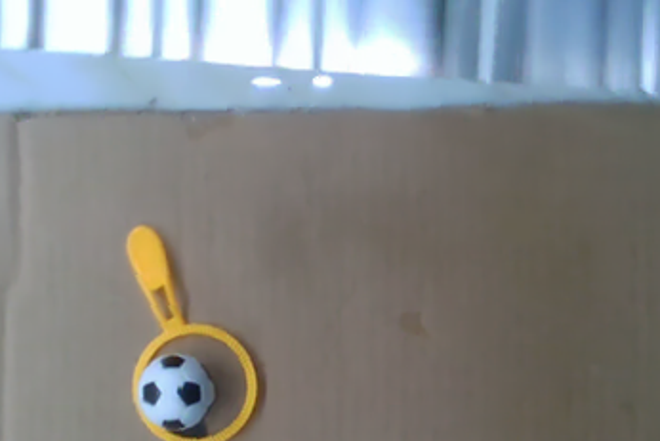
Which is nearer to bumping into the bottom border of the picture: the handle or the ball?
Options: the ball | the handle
the ball

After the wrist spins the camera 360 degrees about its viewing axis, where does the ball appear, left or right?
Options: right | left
left

